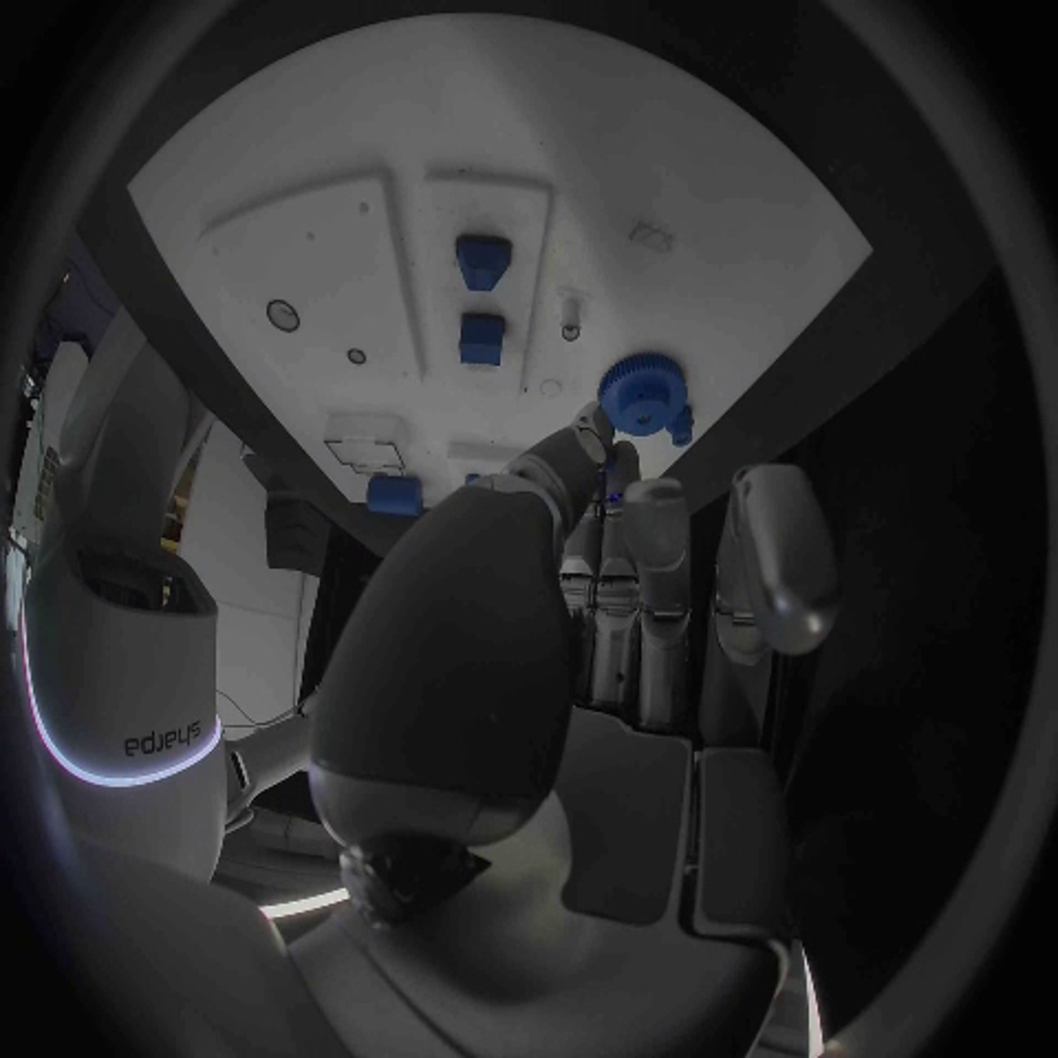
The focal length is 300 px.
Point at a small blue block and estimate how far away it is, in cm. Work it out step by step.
Location: (483, 336)
Edge pixels: (479, 362), (483, 316)
Size in pixels = sqrt((483 - 479)^2 + (362 - 316)^2) = 46 px
Real size: about 2.0 cm
Depth = focal length * real size / size in pixels = 300 * 2.0 / 46 = 13.0 cm
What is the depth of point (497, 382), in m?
0.174
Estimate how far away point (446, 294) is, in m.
0.120
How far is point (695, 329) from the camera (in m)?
0.132
